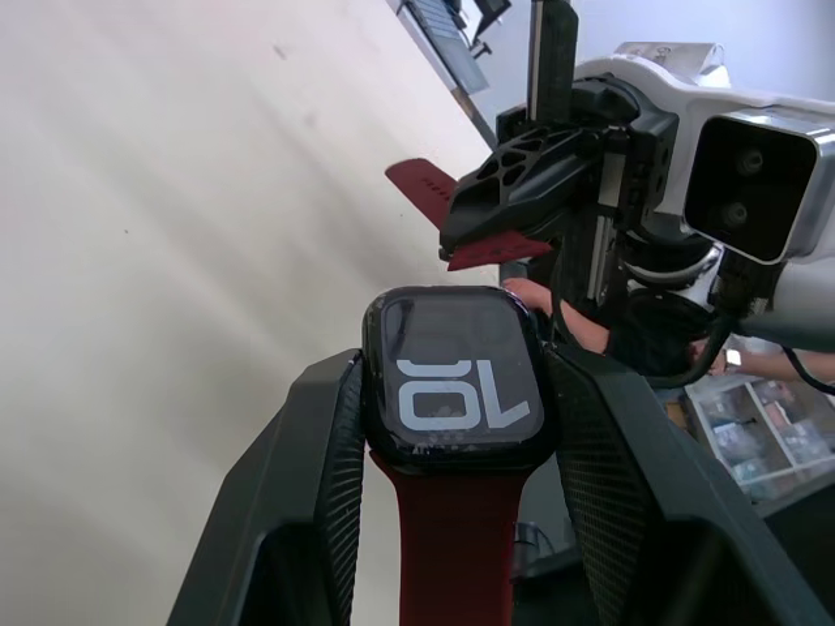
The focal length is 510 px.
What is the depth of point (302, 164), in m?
0.274
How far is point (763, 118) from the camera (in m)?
0.152
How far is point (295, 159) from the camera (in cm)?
27.1
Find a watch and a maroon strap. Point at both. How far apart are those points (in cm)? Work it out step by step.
Watch: pixel (459, 417), depth ≈ 8.7 cm
Maroon strap: pixel (457, 518), depth ≈ 8.8 cm
Gap in the image plane ≈ 1.7 cm
Depth gap = 8.8 - 8.7 = 0.1 cm
Distance = √(gap in the image plane² + depth gap²) = √(1.7² + 0.1²) = 1.7 cm
